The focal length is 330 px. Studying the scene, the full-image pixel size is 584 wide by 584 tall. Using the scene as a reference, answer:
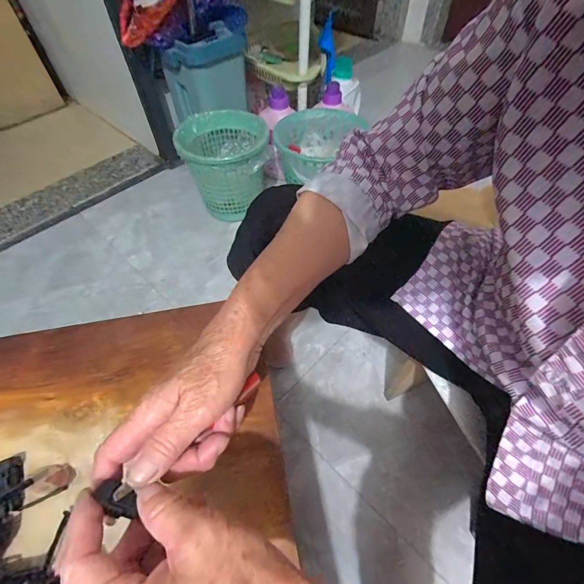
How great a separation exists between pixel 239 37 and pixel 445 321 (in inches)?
37.12

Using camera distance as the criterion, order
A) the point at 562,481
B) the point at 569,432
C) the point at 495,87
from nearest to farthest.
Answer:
the point at 495,87
the point at 569,432
the point at 562,481

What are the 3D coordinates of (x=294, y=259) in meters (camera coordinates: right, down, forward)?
(0.002, -0.027, 0.278)

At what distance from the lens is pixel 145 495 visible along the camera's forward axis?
0.649 feet

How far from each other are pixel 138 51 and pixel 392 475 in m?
1.157

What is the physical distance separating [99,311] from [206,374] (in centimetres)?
74.2

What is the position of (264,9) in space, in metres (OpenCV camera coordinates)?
(-0.082, -0.836, 0.983)

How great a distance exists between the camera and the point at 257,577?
6.13 inches

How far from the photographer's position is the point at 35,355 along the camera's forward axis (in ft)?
1.195

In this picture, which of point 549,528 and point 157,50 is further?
point 157,50

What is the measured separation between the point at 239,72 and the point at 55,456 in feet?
3.602

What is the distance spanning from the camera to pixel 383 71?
1665 mm

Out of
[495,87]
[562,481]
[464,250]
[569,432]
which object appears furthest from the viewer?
[464,250]

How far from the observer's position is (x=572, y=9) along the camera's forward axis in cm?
16.8

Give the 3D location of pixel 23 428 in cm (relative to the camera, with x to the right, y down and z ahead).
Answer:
(-25.9, 13.1, 32.0)

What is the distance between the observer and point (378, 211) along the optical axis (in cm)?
31.6

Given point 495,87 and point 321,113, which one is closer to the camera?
point 495,87

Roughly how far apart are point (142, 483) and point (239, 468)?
0.113 meters

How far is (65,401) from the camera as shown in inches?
13.22

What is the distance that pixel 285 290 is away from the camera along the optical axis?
279 millimetres

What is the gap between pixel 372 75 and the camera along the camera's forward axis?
1676 mm

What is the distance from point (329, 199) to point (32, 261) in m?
1.011
